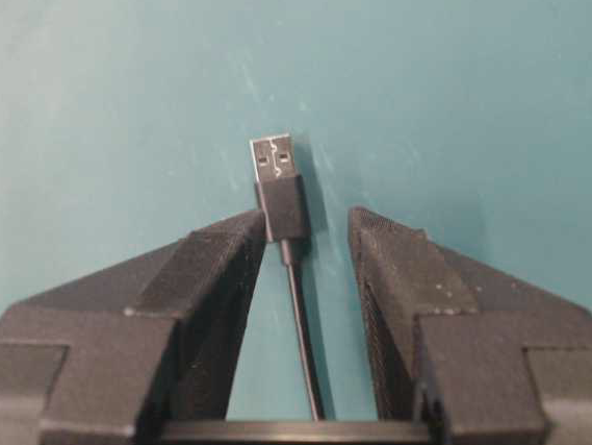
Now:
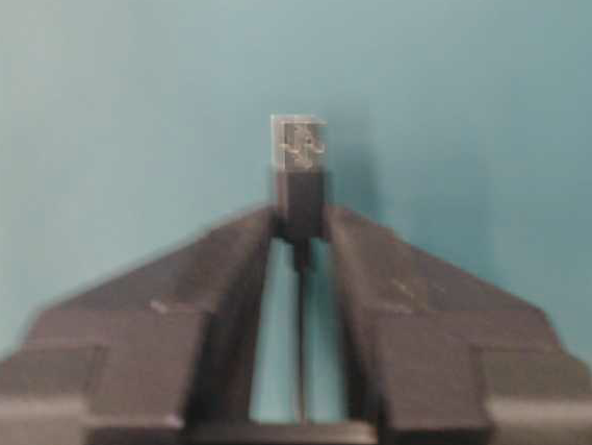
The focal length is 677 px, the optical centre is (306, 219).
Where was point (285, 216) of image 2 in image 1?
moved
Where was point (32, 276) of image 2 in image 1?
[4, 64]
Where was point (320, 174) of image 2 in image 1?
moved
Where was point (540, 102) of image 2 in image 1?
out of view
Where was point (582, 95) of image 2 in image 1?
out of view
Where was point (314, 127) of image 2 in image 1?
moved
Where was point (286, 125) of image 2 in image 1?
moved
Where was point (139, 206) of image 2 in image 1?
out of view
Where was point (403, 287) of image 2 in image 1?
on the gripper
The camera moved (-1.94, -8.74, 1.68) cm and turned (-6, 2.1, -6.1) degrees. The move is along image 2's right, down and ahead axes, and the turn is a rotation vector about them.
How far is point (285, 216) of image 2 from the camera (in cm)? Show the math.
In image 1: it moved, so can't triangulate
Depth by eye ≈ 16.0 cm
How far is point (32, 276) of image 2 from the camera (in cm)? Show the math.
In image 1: (4, 64)
Lens distortion: small
Corrected for the turn = (4, 64) rotated by (6, -2.1, 6.1) degrees = (-14, -51)
Parallax in y = -51 - 276 = -327 px
Pixels from centre = -51 - 219 = -270 px
Depth = (focal length * move down - pixels from centre * move ahead) / parallax = (677 * (-8.74) - (-270) * 1.68) / (-327) = (-5916.98 - (-453.6)) / (-327) = -5463.38 / (-327) = 16.7 cm
